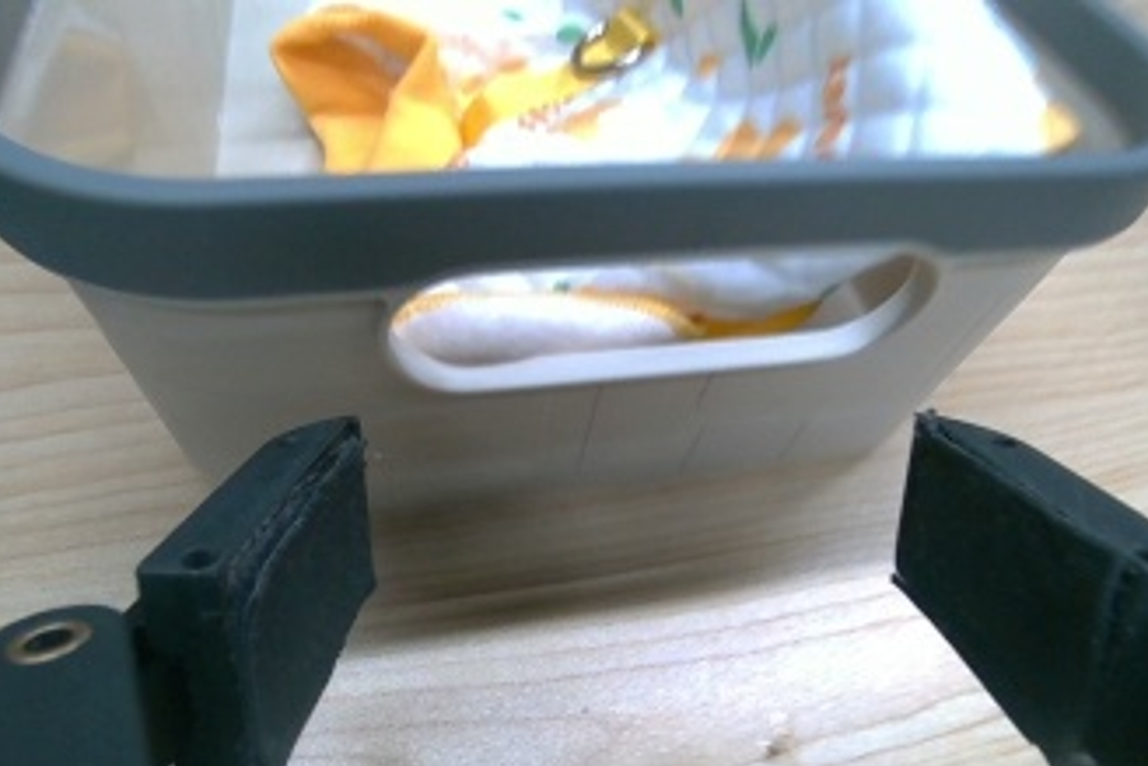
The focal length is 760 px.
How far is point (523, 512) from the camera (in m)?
0.17
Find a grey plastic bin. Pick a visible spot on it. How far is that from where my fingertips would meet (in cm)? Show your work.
Where the fingertips would meet: at (621, 470), depth ~ 11.4 cm
Grey plastic bin: at (239, 292), depth ~ 9.4 cm
Forward = object depth - fingertip depth = 9.4 - 11.4 = -2.0 cm
Right of the fingertips ~ -4.9 cm
Down from the fingertips ~ -2.3 cm
Total distance = sqrt(forward**2 + right**2 + down**2) = sqrt((-2.0)**2 + (-4.9)**2 + (-2.3)**2) = 5.8 cm
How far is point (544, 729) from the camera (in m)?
0.14
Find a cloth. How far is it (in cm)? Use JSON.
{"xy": [435, 85], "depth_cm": 20.5}
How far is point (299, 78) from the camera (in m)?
0.21
